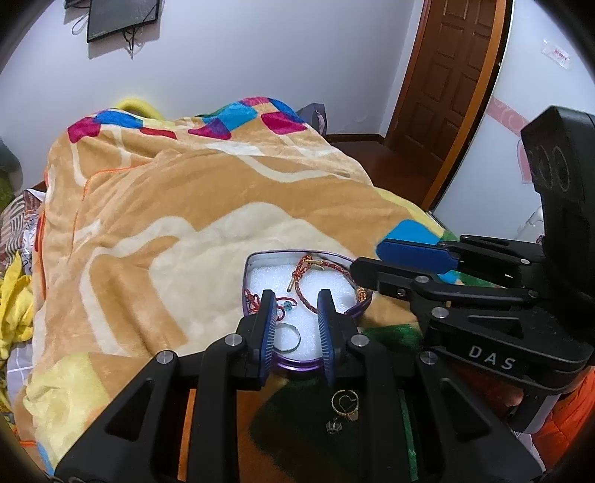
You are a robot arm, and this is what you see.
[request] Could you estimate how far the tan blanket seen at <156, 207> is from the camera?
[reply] Roughly 0.214 m.
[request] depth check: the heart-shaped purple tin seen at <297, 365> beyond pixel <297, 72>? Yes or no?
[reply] no
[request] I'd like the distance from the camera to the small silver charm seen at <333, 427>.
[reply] Somewhere near 0.112 m.
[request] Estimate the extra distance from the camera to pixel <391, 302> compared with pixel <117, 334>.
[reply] Roughly 0.061 m.
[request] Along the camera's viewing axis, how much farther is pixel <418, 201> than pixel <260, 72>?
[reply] Pixel <418, 201> sits 0.351 m further back.
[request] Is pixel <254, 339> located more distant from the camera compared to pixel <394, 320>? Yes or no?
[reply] no
